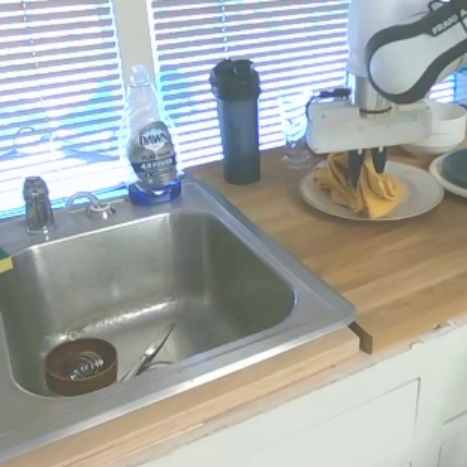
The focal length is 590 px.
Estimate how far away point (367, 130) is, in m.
0.935
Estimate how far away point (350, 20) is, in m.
0.848
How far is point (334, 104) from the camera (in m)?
0.908
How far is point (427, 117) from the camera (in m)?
0.938
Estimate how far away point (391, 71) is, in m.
0.738
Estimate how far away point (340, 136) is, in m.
0.931
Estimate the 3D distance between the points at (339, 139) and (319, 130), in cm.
3.7
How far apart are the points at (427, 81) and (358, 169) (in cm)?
26.8
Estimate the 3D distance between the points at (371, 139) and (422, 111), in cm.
9.0
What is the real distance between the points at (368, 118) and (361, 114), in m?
0.017
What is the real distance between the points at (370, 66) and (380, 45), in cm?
3.0
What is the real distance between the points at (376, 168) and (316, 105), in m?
0.157
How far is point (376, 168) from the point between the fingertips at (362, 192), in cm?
5.4
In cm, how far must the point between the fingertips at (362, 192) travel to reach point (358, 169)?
5.5
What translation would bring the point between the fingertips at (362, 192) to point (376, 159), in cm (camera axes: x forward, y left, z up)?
-4.2, -1.6, 5.4
